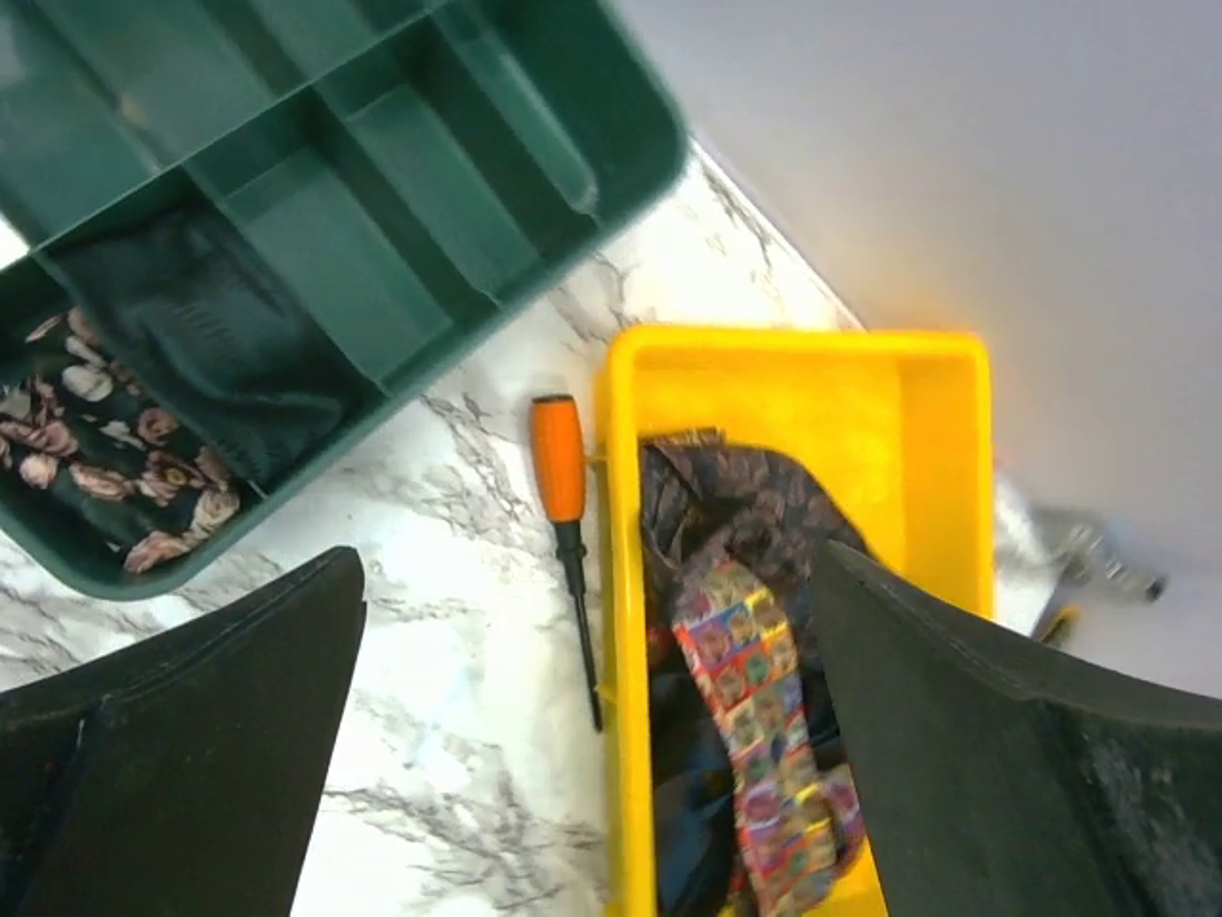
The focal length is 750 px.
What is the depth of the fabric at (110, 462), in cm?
26.9
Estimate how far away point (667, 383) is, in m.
0.427
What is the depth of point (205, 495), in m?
0.280
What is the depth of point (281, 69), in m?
0.342
